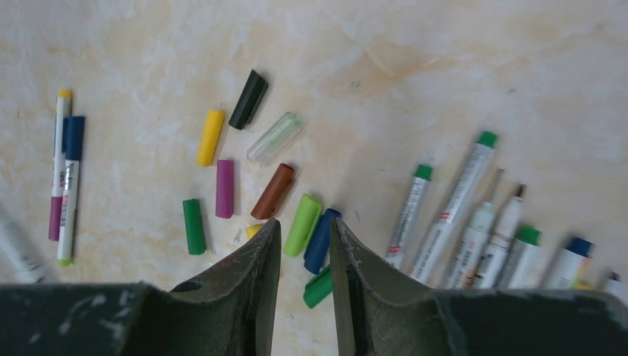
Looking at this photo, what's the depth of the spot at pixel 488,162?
The spot at pixel 488,162 sits about 172 millimetres away.
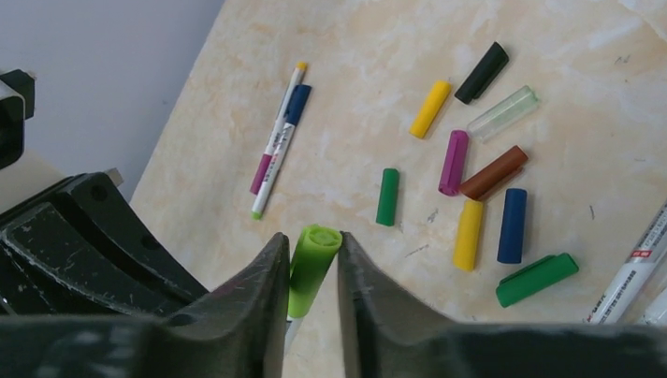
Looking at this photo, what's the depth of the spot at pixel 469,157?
The spot at pixel 469,157 sits about 261 millimetres away.
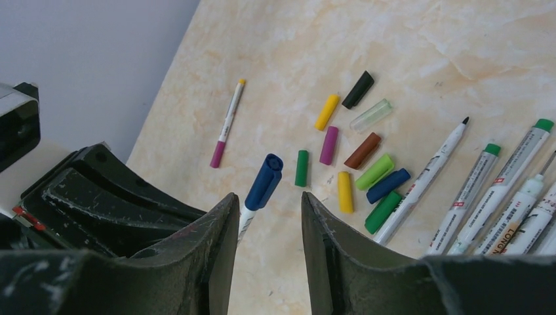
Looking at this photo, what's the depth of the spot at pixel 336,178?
The spot at pixel 336,178 sits about 296 millimetres away.
